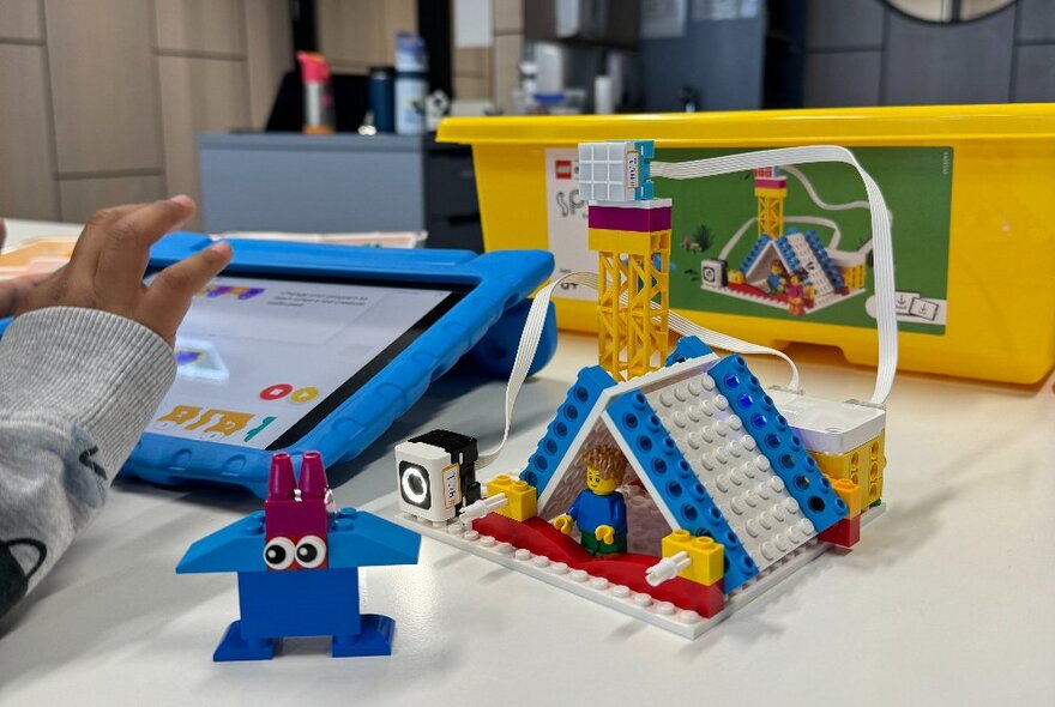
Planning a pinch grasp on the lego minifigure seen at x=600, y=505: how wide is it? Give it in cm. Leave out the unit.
2.4
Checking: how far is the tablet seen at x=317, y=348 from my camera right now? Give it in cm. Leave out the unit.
61.1
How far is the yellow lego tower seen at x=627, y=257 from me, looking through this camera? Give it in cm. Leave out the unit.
51.6
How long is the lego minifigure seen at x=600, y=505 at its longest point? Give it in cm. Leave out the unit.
3.5
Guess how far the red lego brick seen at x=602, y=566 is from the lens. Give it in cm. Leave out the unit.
47.4
